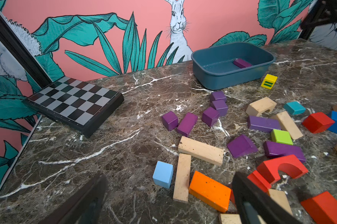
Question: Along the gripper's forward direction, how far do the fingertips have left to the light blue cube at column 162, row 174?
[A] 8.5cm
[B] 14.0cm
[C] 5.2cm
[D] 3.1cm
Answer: [A]

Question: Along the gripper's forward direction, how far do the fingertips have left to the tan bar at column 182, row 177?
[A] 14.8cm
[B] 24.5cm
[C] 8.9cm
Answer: [C]

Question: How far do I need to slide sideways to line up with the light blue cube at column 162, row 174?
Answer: left: 1.0cm

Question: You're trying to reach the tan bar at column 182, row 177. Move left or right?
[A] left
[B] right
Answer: [B]

